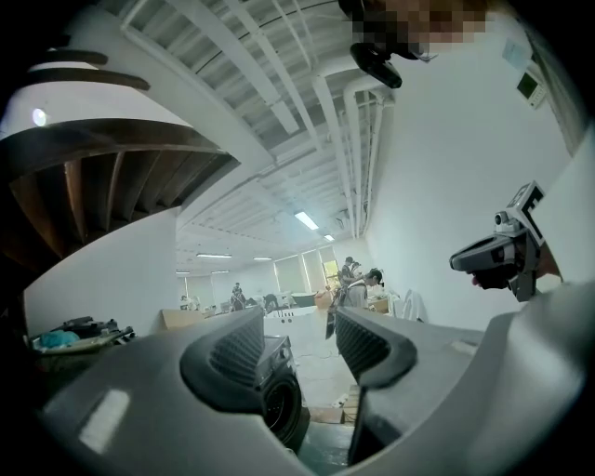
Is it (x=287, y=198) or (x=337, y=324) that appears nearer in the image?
(x=337, y=324)

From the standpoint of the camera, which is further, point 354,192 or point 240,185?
point 354,192

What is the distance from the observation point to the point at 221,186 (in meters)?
1.368

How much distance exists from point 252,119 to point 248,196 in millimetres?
1191

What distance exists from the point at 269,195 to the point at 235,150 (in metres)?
1.045

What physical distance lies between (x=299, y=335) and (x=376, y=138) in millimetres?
3675

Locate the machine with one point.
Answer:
(280, 402)

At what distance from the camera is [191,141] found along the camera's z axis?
25.89 inches

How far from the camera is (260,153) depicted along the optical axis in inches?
43.10

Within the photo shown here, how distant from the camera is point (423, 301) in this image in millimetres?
1258

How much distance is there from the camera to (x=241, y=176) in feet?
4.297

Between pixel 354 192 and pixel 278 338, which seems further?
pixel 354 192

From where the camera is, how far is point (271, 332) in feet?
10.198

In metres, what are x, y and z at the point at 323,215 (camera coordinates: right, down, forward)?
(0.604, -0.626, 3.371)

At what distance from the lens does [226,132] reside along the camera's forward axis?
80.3cm

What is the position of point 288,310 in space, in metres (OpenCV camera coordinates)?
(-0.282, 1.864, 3.485)

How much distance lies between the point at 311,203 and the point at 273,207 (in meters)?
0.841

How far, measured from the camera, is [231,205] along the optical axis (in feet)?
6.973
